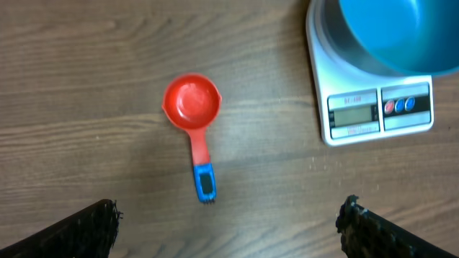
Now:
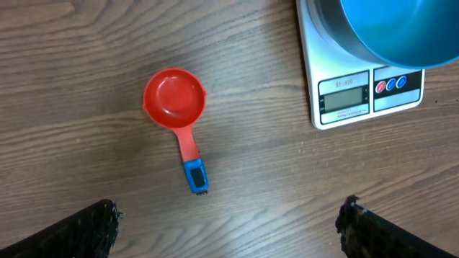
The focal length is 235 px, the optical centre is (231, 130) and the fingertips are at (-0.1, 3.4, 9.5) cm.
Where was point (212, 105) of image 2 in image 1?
[226, 114]
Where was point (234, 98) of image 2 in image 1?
[247, 109]
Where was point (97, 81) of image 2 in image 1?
[124, 85]
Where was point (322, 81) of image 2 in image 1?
[331, 96]
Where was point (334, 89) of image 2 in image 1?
[343, 105]
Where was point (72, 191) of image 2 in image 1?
[82, 188]
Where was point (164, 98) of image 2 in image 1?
[182, 101]
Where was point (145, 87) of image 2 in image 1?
[166, 90]
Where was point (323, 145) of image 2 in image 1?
[334, 163]
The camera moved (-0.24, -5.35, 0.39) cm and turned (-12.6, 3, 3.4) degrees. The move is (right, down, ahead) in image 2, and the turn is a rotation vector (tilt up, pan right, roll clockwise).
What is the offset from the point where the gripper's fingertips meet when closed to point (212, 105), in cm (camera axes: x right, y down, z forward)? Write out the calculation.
Match in image 1: (226, 114)
Lens distortion: small
Corrected for the turn = (226, 114) rotated by (12.6, -3, -3.4) degrees = (211, 61)
Disparity in y = 61 - 105 = -44 px
Pixels from centre = 61 - 130 = -69 px
Depth = (focal length * move down - pixels from centre * move ahead) / disparity = (235 * (-5.35) - (-69) * 0.39) / (-44) = (-1257.25 - (-26.91)) / (-44) = -1230.34 / (-44) = 28.0 cm
Right of the camera = (x - centre x) * depth / focal length = (212 - 231) * 28.0 / 235 = -2.3 cm
Down from the camera = (y - centre y) * depth / focal length = (105 - 130) * 28.0 / 235 = -3.0 cm
From the fingertips = (right, down, depth) - fingertips = (-2.3, -3.0, 28.0) - (-0.1, 3.4, 9.5) = (-2.2, -6.4, 18.5) cm
Between the fingers? no
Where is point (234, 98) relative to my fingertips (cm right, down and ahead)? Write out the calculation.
Match in image 1: (247, 109)
Lens distortion: small
Corrected for the turn = (247, 109) rotated by (12.6, -3, -3.4) degrees = (232, 54)
Disparity in y = 54 - 98 = -44 px
Pixels from centre = 54 - 130 = -76 px
Depth = (focal length * move down - pixels from centre * move ahead) / disparity = (235 * (-5.35) - (-76) * 0.39) / (-44) = (-1257.25 - (-29.64)) / (-44) = -1227.61 / (-44) = 27.9 cm
Right of the camera = (x - centre x) * depth / focal length = (234 - 231) * 27.9 / 235 = 0.4 cm
Down from the camera = (y - centre y) * depth / focal length = (98 - 130) * 27.9 / 235 = -3.8 cm
From the fingertips = (right, down, depth) - fingertips = (0.4, -3.8, 27.9) - (-0.1, 3.4, 9.5) = (0.5, -7.2, 18.4) cm
Between the fingers? no
